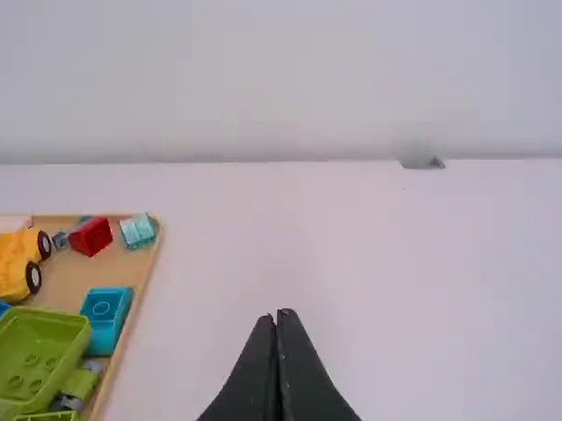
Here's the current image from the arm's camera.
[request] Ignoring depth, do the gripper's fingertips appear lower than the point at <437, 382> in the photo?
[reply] no
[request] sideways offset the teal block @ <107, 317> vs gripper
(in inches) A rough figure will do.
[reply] left by 5 in
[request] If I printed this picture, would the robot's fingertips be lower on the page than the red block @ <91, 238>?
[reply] yes
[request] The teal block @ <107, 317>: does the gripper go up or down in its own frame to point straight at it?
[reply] down
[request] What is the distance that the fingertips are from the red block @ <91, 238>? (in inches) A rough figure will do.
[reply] 13 in
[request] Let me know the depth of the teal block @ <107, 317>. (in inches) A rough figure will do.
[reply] 12 in
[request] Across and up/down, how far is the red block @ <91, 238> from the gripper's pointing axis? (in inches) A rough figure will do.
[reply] left by 7 in and down by 5 in
